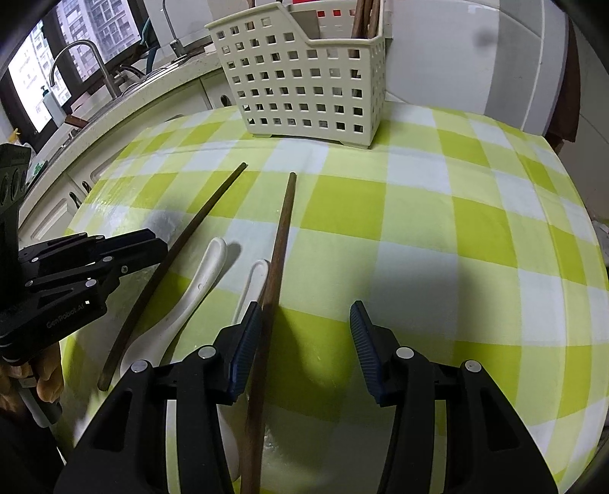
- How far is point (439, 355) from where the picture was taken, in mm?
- About 107 millimeters
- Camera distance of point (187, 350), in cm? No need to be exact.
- About 13 centimeters
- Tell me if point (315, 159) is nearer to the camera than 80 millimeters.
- Nope
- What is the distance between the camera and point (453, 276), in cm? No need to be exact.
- About 13 centimeters
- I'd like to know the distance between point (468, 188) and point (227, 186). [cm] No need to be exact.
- About 22 centimeters
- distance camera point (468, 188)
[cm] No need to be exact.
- About 16 centimeters
